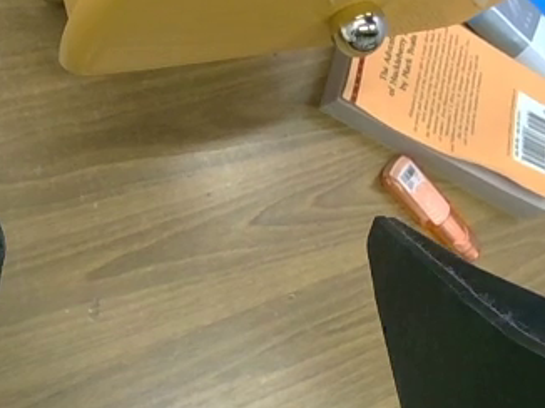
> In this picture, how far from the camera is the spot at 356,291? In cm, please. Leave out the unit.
40.7
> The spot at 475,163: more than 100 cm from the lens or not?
nope
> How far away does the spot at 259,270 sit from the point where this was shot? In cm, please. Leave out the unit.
37.7
